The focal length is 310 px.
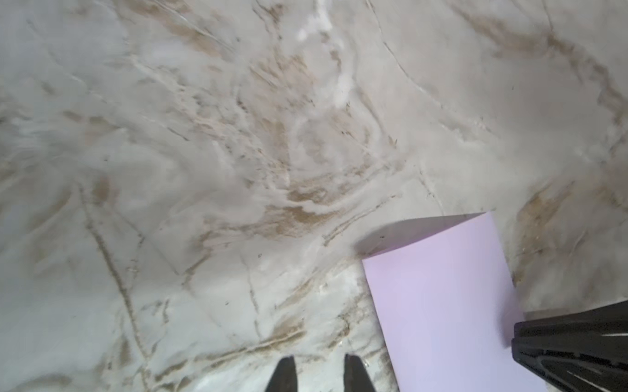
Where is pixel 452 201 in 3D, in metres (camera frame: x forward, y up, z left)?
(0.199, -0.004, -0.090)

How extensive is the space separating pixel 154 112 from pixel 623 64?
13.55 inches

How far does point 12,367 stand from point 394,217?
20.8cm

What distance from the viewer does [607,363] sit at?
14.4cm

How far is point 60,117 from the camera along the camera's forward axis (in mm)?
168

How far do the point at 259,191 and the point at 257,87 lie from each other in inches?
2.33

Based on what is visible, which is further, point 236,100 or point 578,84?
point 578,84

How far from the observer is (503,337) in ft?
0.63

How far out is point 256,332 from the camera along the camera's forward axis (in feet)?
0.56

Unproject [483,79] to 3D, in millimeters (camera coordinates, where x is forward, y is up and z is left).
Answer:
(216, 77, -119)

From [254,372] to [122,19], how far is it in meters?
0.20

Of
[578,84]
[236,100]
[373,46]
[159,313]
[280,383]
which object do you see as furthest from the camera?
[578,84]

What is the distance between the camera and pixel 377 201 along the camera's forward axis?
19.1 centimetres

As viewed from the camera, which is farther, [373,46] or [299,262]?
[373,46]

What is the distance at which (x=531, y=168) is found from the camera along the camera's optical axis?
21.3 cm

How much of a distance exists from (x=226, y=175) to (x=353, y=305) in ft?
0.33

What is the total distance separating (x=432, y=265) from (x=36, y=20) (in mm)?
260

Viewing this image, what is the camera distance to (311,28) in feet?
0.66

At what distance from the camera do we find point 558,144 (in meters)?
0.22

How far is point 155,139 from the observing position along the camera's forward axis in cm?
17.4

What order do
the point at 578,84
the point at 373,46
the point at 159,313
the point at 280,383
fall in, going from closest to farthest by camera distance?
1. the point at 280,383
2. the point at 159,313
3. the point at 373,46
4. the point at 578,84

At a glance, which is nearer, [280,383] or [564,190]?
[280,383]

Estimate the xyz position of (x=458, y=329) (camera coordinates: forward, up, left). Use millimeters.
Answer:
(188, -77, -89)
